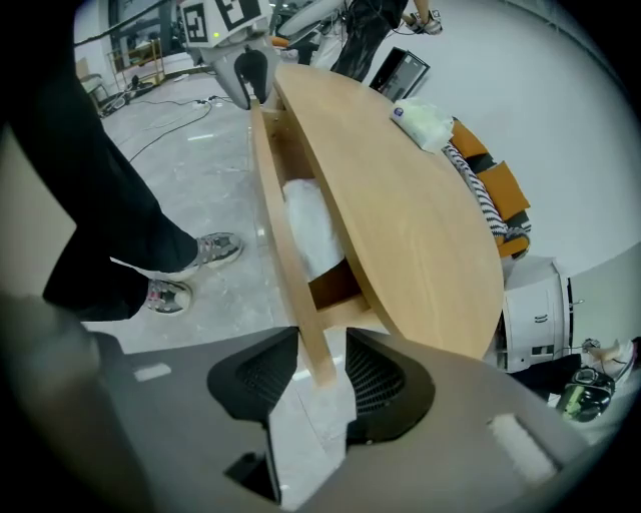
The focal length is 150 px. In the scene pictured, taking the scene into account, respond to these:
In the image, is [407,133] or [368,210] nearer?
[368,210]

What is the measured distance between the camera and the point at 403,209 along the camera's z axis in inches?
5.67

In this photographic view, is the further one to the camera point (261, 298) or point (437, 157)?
point (261, 298)

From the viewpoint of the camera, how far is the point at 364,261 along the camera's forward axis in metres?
0.11

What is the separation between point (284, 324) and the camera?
46.8 centimetres

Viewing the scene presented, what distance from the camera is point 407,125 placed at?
0.836ft

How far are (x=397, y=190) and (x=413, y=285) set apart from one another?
4.16 inches

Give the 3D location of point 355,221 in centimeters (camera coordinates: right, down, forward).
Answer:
(2.6, -2.5, 11.6)

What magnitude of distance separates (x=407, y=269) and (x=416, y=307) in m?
0.03

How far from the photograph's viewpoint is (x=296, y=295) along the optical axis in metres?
0.12

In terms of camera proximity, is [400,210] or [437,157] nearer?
[400,210]

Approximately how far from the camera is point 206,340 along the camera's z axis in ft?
1.23

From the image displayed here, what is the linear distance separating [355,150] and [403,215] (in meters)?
0.10

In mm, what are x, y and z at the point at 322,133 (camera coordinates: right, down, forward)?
(0, -142, 151)

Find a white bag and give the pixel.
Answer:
[311,225]

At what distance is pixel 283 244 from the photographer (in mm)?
126

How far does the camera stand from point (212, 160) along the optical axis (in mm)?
587

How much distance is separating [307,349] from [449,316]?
138mm
